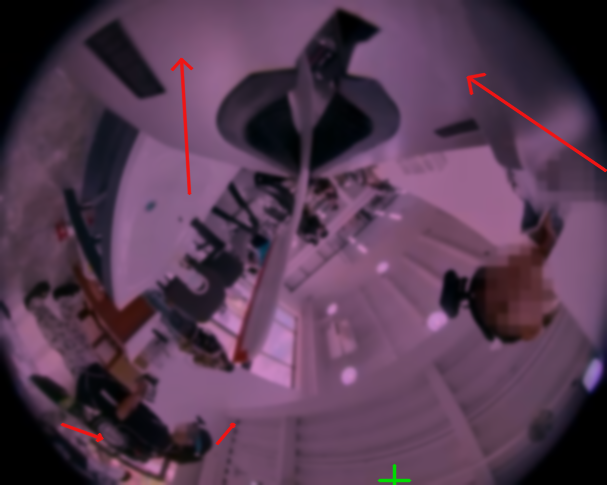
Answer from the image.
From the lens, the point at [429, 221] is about 4.7 m away.
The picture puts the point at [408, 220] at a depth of 5.0 m.
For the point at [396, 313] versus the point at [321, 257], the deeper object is the point at [321, 257].
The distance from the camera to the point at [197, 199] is 0.5 m.
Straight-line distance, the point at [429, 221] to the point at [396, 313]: 3.9 m.
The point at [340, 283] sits 6.1 m from the camera.
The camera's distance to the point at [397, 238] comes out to 5.4 m.
